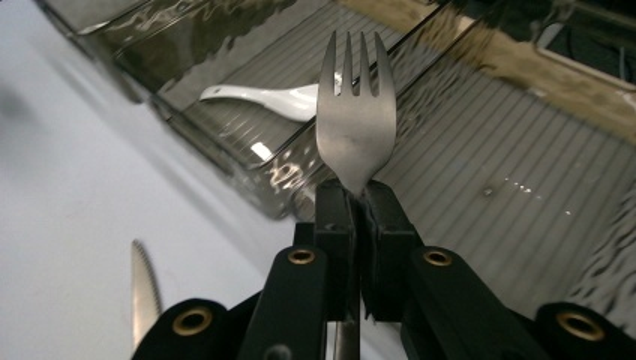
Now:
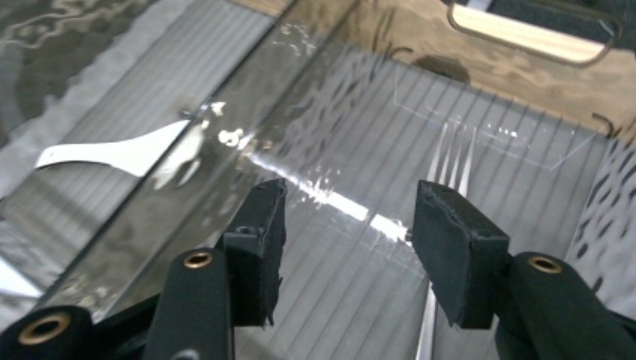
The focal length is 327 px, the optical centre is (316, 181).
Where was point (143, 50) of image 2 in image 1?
[286, 33]
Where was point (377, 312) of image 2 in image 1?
[457, 236]
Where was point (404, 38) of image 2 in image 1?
[493, 59]
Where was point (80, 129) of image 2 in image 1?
[232, 79]
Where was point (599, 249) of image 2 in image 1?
[633, 210]
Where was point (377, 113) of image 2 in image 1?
[466, 106]
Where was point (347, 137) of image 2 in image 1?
[442, 118]
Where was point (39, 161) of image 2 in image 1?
[203, 95]
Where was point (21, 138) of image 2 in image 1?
[188, 78]
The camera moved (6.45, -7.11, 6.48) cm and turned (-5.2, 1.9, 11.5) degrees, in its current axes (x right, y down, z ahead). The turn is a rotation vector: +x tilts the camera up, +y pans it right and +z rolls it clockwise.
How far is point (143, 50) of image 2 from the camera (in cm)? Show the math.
Match in image 1: (286, 33)
Lens distortion: small
Without the rotation = (286, 33) rotated by (5.2, -1.9, -11.5) degrees = (240, 6)
Parallax in x = 240 - 143 = 97 px
Pixels from centre = 240 - 316 = -76 px
Depth = (focal length * move right - pixels from centre * move ahead) / parallax = (327 * 6.45 - (-76) * 6.48) / 97 = (2109.15 - (-492.48)) / 97 = 2601.63 / 97 = 26.8 cm
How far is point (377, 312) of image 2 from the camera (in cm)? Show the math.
Match in image 1: (457, 236)
Lens distortion: small
Without the rotation = (457, 236) rotated by (5.2, -1.9, -11.5) degrees = (448, 178)
Parallax in y = 178 - 312 = -134 px
Pixels from centre = 178 - 181 = -3 px
Depth = (focal length * move down - pixels from centre * move ahead) / parallax = (327 * (-7.11) - (-3) * 6.48) / (-134) = (-2324.97 - (-19.44)) / (-134) = -2305.53 / (-134) = 17.2 cm
